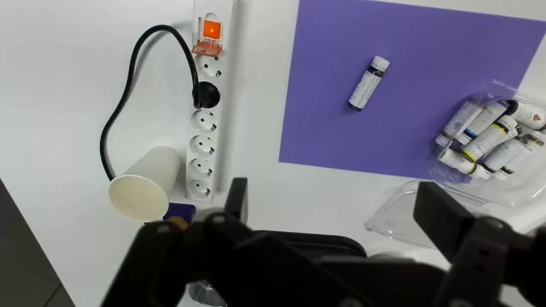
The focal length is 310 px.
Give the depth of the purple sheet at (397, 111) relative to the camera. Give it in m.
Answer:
About 0.479 meters from the camera.
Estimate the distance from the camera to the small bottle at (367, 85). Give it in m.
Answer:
I'd say 0.437 meters.
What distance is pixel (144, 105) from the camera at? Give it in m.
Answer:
I'd say 0.498 meters.
